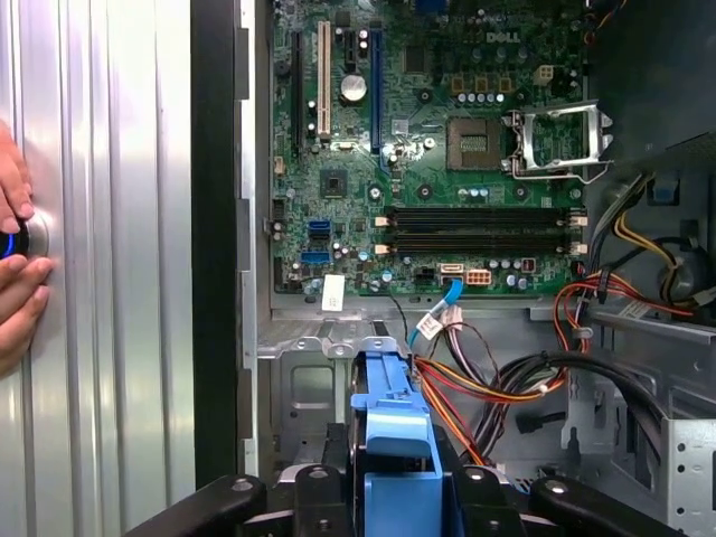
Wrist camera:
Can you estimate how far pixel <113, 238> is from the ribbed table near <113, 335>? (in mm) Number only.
81
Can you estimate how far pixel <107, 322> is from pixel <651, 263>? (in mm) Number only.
454
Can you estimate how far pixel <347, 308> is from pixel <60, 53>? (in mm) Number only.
318
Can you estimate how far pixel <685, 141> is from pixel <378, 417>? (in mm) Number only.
253
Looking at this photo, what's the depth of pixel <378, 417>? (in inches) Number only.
4.8
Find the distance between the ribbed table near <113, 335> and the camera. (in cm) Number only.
37.0
